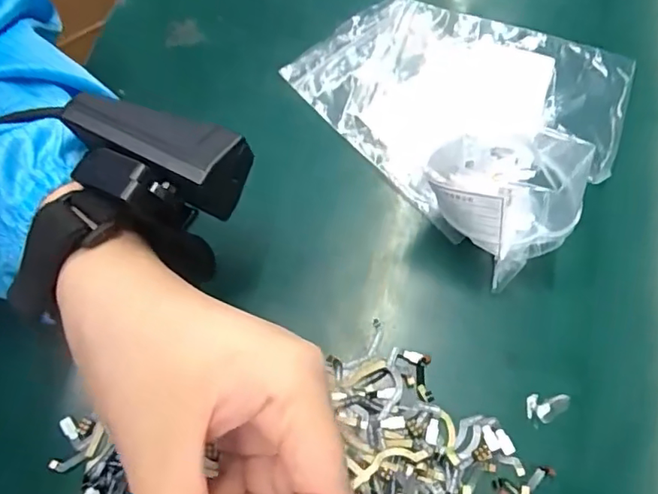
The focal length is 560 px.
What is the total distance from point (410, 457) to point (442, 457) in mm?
15

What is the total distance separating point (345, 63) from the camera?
34.7cm

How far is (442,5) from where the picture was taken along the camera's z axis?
36.0 cm

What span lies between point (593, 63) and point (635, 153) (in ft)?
0.207

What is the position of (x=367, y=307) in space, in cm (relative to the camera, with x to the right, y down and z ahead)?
(2.0, 3.0, 27.9)

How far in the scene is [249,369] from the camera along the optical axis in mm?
170

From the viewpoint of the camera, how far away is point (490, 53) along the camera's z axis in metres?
0.341

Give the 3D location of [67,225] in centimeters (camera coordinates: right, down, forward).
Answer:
(-9.3, -0.8, 20.1)

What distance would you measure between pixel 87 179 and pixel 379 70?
0.191 metres

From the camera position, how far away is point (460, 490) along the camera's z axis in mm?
236

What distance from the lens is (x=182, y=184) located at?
207 millimetres

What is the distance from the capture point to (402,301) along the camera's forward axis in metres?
0.281

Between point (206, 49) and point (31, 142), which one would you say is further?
point (206, 49)

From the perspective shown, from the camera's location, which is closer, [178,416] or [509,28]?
[178,416]

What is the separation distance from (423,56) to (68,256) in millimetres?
239

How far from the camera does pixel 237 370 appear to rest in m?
0.170

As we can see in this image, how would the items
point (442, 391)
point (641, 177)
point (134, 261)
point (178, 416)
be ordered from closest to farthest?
point (178, 416) < point (134, 261) < point (442, 391) < point (641, 177)

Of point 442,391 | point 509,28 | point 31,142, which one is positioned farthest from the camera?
point 509,28

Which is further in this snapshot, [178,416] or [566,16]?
[566,16]

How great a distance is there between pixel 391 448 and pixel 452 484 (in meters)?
0.030

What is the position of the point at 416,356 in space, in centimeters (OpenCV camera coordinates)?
(4.2, 5.2, 26.3)

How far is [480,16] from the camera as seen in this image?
0.352m

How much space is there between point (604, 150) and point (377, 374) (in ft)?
0.586
